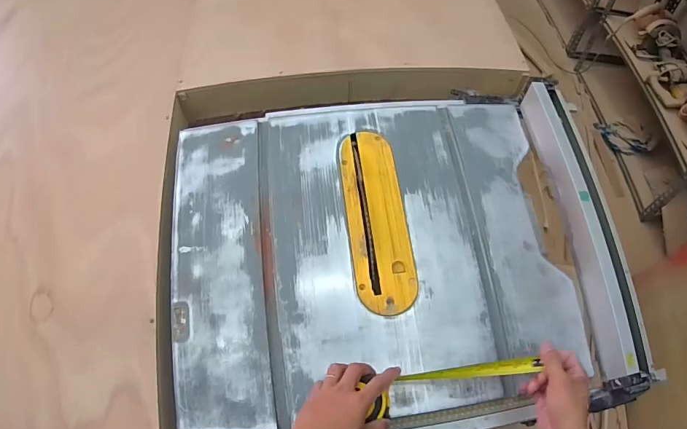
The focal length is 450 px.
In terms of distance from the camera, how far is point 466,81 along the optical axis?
0.934 metres

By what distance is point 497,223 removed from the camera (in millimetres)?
736

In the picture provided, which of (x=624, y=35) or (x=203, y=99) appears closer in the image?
(x=203, y=99)

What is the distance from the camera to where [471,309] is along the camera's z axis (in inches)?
26.29

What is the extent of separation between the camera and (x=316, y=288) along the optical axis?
2.233 feet

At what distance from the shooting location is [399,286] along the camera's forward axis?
685 millimetres

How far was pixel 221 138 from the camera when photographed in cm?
80.8

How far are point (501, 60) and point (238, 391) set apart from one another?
2.765 feet

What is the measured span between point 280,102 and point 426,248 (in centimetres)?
45.6

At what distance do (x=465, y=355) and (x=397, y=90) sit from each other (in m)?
0.574

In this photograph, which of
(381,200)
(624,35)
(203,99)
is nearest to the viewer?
(381,200)

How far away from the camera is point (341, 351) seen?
0.639 m

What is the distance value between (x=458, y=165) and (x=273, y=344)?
44.6 cm

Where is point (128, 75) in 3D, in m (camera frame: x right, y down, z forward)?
(-0.489, -0.328, 0.908)

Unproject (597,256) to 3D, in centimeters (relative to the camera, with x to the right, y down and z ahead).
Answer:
(40.3, 5.8, 63.1)

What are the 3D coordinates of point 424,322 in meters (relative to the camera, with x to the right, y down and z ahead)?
(0.122, 0.162, 0.655)

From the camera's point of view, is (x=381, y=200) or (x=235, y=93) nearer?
(x=381, y=200)

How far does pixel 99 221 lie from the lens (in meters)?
0.732

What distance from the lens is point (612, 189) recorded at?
180.1 cm

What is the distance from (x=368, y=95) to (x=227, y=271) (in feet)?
1.620

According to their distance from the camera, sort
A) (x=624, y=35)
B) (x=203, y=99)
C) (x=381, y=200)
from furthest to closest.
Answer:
(x=624, y=35) > (x=203, y=99) > (x=381, y=200)

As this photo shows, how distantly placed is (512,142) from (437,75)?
22.7 centimetres
